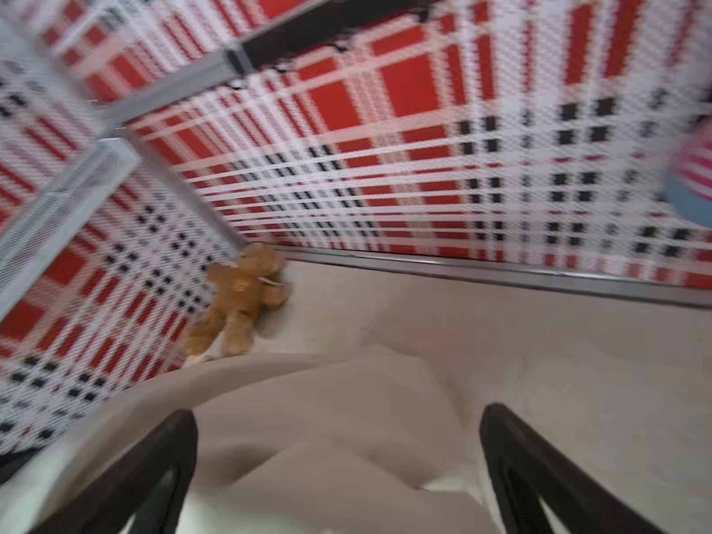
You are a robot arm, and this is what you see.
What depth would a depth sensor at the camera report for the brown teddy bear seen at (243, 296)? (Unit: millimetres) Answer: Depth: 711 millimetres.
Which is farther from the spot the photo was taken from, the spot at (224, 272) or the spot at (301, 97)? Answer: Looks like the spot at (224, 272).
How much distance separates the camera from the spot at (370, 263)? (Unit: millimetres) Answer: Somewhere near 743 millimetres.
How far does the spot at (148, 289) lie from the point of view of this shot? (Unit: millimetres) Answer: Approximately 709 millimetres.
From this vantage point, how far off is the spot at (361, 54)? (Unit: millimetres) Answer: Somewhere near 365 millimetres.
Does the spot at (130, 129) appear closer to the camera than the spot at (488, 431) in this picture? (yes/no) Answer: No.
